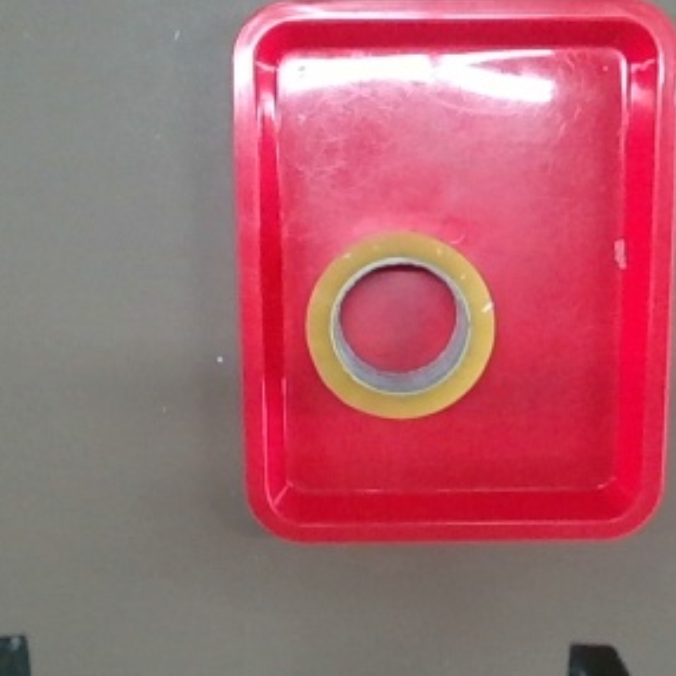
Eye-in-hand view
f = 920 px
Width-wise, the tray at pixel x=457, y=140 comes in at 0.267 m.
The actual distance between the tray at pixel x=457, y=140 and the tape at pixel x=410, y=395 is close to 0.162 m.
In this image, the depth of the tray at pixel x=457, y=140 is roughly 0.572 m.
